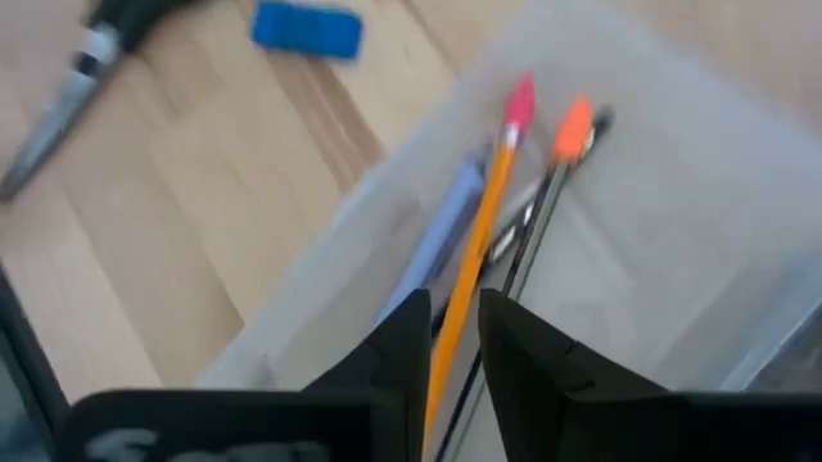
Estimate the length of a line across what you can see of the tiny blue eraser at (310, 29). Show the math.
True span ≈ 5.1 cm
Opposite edges: (251, 23), (361, 35)
Apparent span = √((361 − 251)² + (35 − 23)²) = 111 px
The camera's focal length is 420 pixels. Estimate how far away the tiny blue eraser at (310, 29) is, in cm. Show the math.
Depth = focal length × true span / apparent span = 420 × 5.1 / 111 = 19.3 cm
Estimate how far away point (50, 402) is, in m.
0.188
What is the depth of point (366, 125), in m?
0.185
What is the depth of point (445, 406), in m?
0.167
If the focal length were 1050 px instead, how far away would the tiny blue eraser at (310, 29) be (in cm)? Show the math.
Depth = focal length × true span / apparent span = 1050 × 5.1 / 111 = 48.2 cm
